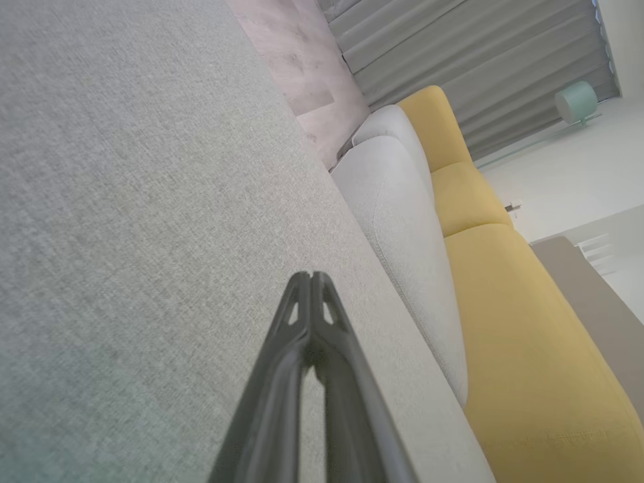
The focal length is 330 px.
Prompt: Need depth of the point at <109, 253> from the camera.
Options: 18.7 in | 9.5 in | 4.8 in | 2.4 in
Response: 4.8 in

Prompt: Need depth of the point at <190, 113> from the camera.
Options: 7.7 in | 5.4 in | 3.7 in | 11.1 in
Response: 7.7 in

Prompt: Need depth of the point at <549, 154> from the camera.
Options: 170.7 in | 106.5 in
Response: 106.5 in

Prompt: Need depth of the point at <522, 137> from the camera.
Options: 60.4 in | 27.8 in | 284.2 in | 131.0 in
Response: 131.0 in

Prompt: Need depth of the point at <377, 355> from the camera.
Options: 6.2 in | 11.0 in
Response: 11.0 in

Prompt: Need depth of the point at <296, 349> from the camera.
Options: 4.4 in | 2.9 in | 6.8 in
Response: 2.9 in

